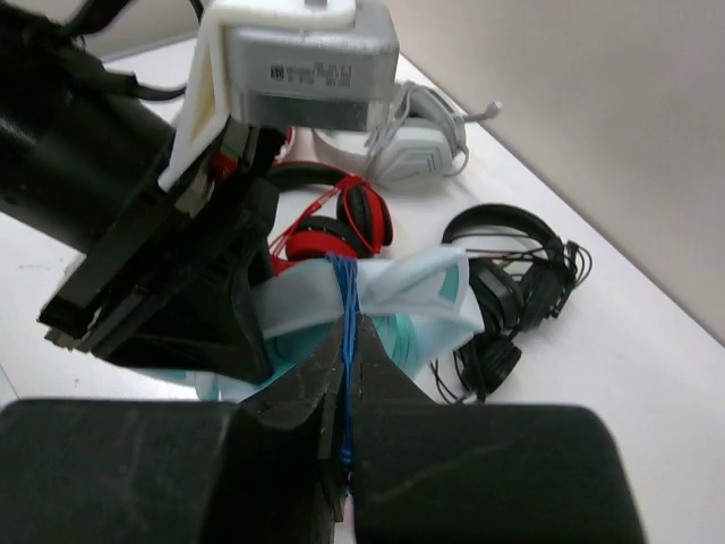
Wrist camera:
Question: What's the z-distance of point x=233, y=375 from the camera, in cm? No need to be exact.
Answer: Estimated at 21 cm.

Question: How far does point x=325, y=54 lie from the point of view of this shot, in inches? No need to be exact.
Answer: Roughly 4 in.

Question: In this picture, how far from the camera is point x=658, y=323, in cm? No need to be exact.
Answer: 60 cm from the camera.

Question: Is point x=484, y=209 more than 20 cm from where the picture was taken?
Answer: Yep

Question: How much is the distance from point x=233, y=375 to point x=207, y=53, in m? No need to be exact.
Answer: The distance is about 0.15 m.

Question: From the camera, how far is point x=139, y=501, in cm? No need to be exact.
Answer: Looks like 3 cm.

